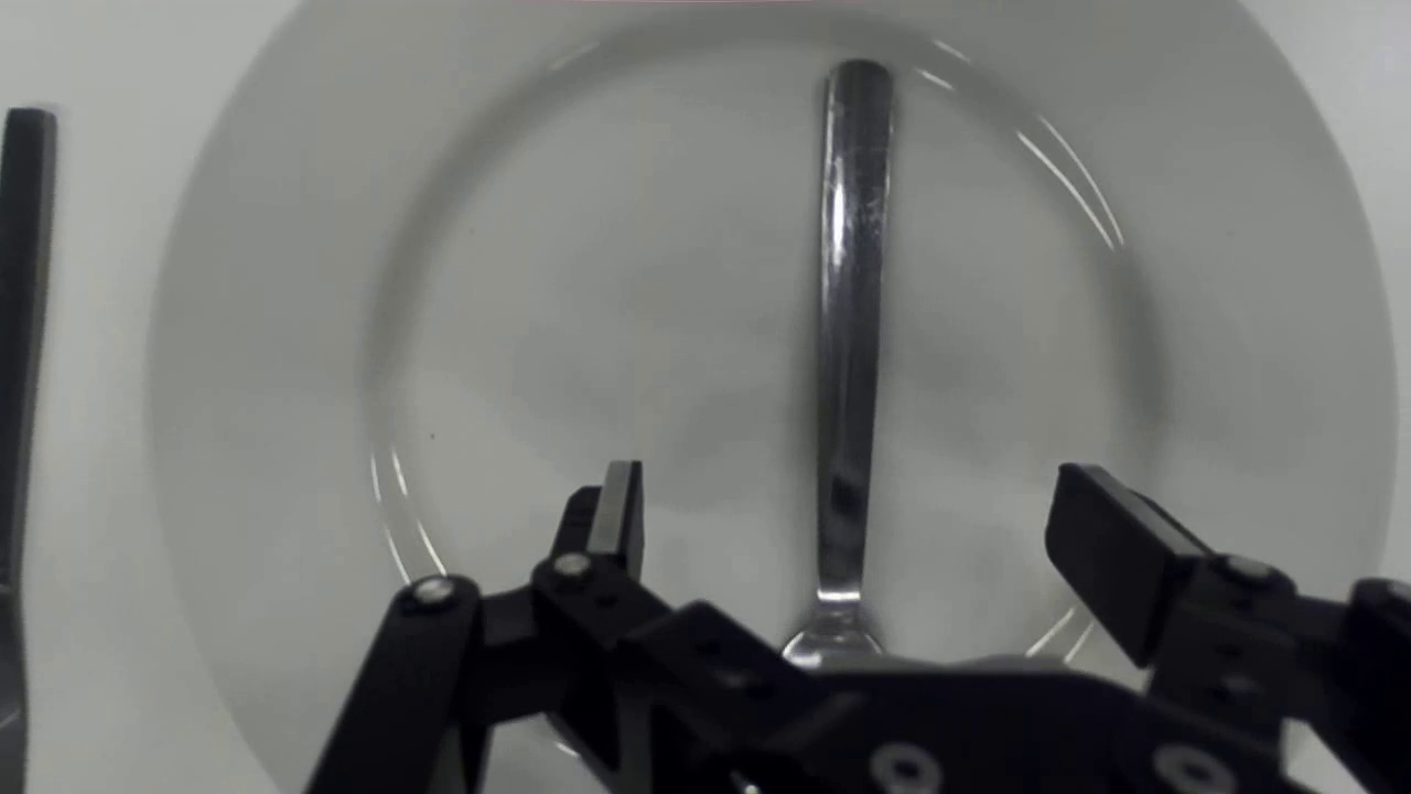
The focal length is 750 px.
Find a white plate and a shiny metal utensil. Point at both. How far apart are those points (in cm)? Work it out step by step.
White plate: at (487, 293), depth: about 17.7 cm
Shiny metal utensil: at (835, 637), depth: about 16.9 cm
Difference in the image plane: about 11.2 cm
Depth difference = 17.7 - 16.9 = 0.8 cm
Straight-line distance = sqrt(difference in the image plane^2 + depth difference^2) = sqrt(11.2^2 + 0.8^2) = 11.2 cm
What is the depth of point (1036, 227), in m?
0.172
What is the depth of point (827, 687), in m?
0.083
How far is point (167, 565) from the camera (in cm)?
17.8
